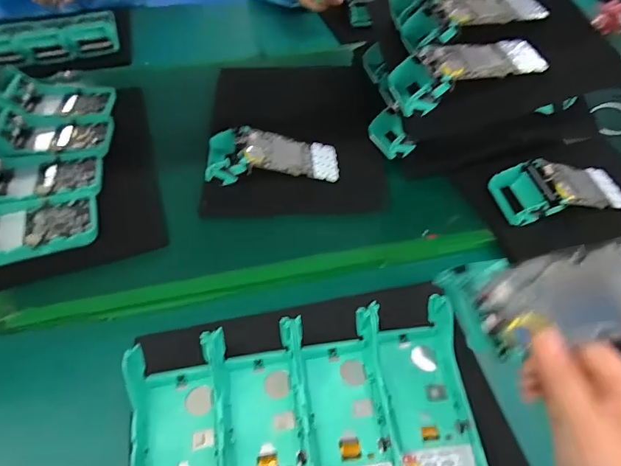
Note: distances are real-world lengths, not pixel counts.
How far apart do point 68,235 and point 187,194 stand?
0.14m

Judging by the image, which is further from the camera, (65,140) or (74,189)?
(65,140)

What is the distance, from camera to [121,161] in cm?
58.7

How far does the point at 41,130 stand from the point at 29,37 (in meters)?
0.23

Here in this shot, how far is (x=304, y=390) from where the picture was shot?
393 millimetres

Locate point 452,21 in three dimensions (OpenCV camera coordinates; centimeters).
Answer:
(18.0, -26.8, 52.1)

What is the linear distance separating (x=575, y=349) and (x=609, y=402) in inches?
1.45

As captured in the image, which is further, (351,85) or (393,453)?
(351,85)

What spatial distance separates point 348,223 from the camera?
59.1 cm

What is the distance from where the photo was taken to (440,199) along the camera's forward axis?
1.870 feet

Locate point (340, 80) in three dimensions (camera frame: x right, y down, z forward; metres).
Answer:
(0.058, -0.294, 0.794)

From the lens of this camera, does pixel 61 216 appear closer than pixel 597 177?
Yes

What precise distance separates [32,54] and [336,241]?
63.5 centimetres

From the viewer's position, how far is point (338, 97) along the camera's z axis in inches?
31.75

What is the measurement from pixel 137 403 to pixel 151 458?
0.05m

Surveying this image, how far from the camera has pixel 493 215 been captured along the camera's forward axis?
532 mm

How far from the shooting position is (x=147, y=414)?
1.245 feet

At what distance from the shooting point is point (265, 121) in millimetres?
773

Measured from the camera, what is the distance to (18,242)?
1.540 ft

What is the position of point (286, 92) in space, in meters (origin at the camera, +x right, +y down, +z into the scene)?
(-0.045, -0.265, 0.776)

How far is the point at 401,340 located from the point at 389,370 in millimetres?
34

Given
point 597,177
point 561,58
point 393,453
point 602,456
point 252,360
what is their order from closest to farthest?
point 602,456
point 393,453
point 252,360
point 561,58
point 597,177

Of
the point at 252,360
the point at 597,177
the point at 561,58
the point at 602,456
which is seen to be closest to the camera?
the point at 602,456
